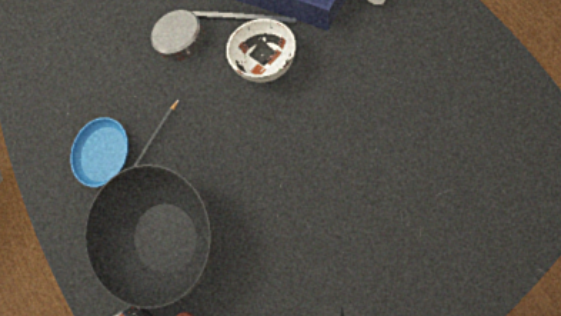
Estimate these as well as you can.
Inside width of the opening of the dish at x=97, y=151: 10.5 centimetres
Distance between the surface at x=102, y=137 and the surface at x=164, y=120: 11.5 centimetres
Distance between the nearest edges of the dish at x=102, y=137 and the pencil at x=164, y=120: 1.1 centimetres
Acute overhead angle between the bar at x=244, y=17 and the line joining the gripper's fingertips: 11 degrees
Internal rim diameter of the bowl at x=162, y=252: 17.3 centimetres
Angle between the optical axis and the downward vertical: 16 degrees
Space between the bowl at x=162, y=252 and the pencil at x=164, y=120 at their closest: 3.5 centimetres
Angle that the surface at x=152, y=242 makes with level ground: 0 degrees
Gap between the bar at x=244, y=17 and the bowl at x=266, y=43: 3.6 centimetres
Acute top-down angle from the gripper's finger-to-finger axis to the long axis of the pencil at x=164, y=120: 59 degrees
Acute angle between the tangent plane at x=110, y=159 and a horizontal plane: 0 degrees
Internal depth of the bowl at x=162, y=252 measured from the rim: 6.8 centimetres
